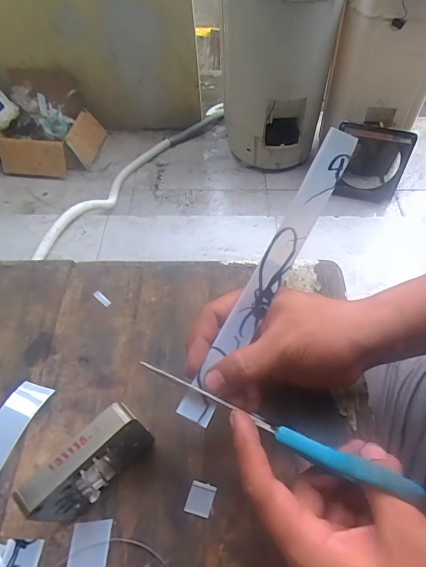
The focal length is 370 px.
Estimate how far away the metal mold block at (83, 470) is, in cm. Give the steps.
Opposite edges: (28, 519), (138, 420)
Actual span ≈ 9.8 cm
Span in pixels = √((138 − 28)² + (519 − 420)²) = 148 px
Depth = focal length × actual span ÷ span in pixels = 370 × 9.8 ÷ 148 = 24.5 cm
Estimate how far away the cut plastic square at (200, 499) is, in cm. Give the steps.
Opposite edges: (206, 483), (196, 516)
Actual span ≈ 2.5 cm
Span in pixels = √((206 − 196)² + (516 − 483)²) = 34 px
Depth = focal length × actual span ÷ span in pixels = 370 × 2.5 ÷ 34 = 27.2 cm
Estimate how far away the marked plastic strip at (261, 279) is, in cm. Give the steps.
Opposite edges: (344, 132), (191, 419)
Actual span ≈ 23.5 cm
Span in pixels = √((344 − 191)² + (419 − 132)²) = 325 px
Depth = focal length × actual span ÷ span in pixels = 370 × 23.5 ÷ 325 = 26.8 cm
